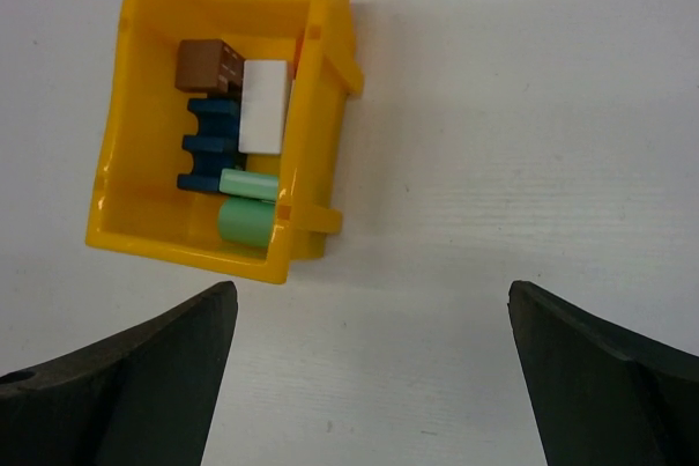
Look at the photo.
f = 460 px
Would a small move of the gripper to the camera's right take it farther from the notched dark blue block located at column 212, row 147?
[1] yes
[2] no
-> 1
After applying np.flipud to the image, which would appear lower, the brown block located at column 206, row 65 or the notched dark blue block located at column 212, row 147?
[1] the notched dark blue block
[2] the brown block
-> 2
